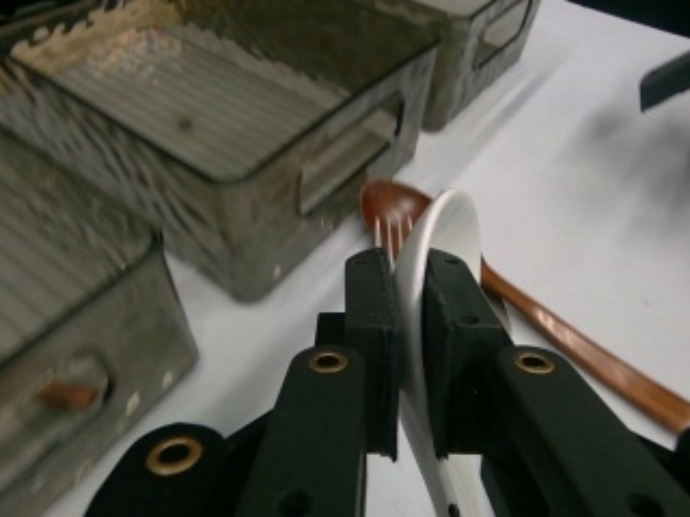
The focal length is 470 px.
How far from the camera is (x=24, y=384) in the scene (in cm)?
12.3

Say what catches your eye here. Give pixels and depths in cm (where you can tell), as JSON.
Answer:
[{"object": "wooden spoon", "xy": [596, 358], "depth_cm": 20.6}, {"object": "white spoon", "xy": [447, 229]}]

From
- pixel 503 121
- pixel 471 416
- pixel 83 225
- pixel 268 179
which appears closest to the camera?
pixel 471 416

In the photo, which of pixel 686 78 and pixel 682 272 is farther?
pixel 686 78

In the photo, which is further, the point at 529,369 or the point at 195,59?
the point at 195,59

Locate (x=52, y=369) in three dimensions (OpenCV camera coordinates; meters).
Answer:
(-0.080, 0.030, 0.129)

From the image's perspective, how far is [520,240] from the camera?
25.7 cm

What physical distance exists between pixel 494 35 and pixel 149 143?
0.25 meters

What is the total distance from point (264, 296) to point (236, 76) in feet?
0.64

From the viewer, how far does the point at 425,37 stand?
9.53 inches

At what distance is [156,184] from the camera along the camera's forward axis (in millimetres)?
192

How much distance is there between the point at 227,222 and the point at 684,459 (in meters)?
0.15

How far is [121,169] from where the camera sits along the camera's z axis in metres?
0.20

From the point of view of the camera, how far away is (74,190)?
0.544 feet

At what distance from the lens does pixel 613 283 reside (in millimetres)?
242

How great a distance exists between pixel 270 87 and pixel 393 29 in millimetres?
114

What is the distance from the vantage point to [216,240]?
0.631 ft

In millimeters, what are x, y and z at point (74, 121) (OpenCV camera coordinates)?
(-114, -58, 199)
